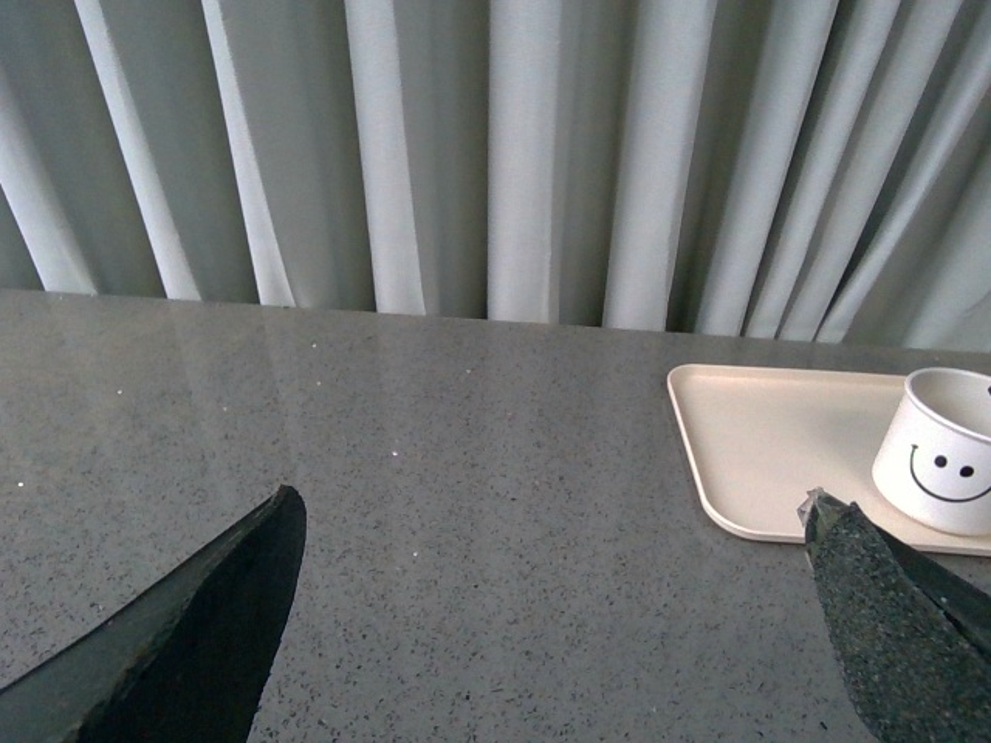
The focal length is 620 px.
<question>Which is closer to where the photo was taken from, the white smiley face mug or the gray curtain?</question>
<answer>It looks like the white smiley face mug is nearer.</answer>
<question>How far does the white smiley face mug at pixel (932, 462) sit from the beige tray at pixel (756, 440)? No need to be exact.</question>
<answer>I get 13 centimeters.</answer>
